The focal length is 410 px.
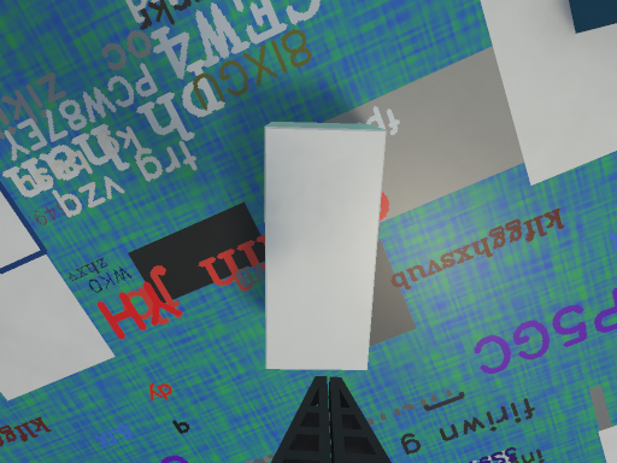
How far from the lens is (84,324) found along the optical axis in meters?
0.269

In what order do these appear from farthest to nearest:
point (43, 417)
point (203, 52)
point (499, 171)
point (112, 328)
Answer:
point (43, 417) → point (112, 328) → point (499, 171) → point (203, 52)

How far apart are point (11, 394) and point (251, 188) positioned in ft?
0.738

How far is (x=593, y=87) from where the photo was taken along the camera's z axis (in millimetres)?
230

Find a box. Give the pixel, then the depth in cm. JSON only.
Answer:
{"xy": [321, 242], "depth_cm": 19.6}

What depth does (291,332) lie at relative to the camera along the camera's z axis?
210 millimetres

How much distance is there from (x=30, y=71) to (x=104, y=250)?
0.349ft

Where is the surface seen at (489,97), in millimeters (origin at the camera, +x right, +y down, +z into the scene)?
(103, -76, 231)

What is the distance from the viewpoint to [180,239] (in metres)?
0.252

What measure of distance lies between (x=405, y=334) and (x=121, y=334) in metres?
0.190

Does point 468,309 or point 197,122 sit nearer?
point 197,122

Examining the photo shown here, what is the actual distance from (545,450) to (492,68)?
0.279 meters

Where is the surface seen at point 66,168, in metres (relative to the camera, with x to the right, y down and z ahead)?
(-0.141, -0.037, 0.238)

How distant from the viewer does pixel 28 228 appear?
0.248 m

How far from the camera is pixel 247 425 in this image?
0.295 m

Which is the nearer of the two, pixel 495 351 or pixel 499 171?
pixel 499 171

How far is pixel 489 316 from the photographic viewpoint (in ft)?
0.895

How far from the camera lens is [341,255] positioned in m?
0.198
